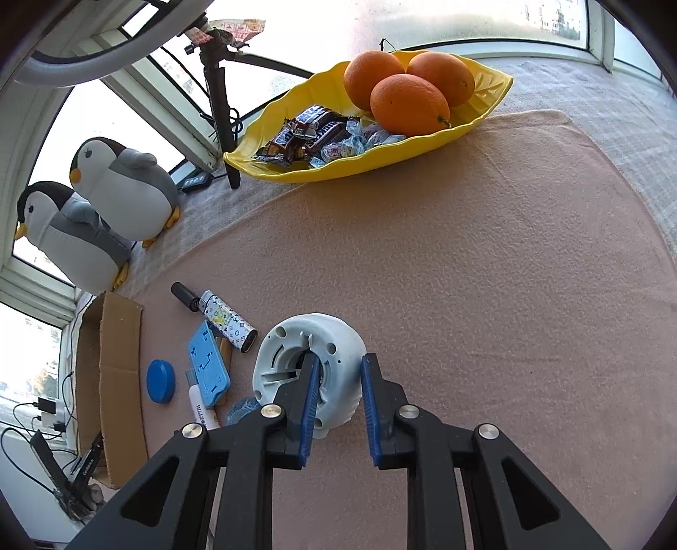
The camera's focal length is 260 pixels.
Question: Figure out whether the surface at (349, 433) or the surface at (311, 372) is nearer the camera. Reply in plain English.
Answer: It looks like the surface at (311, 372) is nearer.

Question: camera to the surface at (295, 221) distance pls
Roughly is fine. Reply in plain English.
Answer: It's 24cm away.

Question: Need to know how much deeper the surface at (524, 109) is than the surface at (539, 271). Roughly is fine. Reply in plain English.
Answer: I'd say 5cm.

